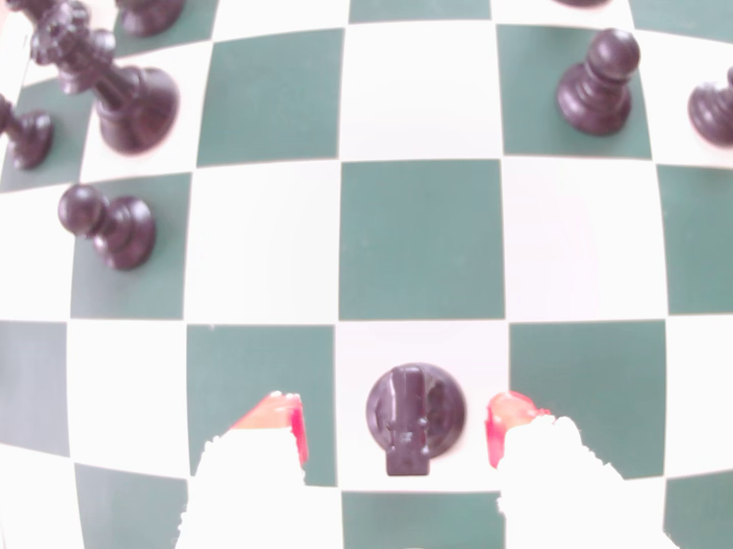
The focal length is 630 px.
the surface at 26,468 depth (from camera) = 14.5 cm
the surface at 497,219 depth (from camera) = 14.0 cm
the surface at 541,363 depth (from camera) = 13.3 cm
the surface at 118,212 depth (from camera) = 14.0 cm
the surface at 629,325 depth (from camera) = 13.2 cm
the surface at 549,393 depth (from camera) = 13.2 cm
